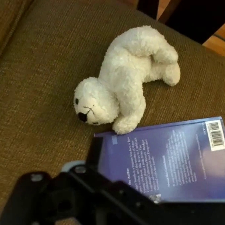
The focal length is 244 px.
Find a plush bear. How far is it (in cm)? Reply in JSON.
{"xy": [123, 74], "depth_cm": 32.7}
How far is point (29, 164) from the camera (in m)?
0.345
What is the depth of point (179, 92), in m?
0.427
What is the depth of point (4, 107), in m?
0.361
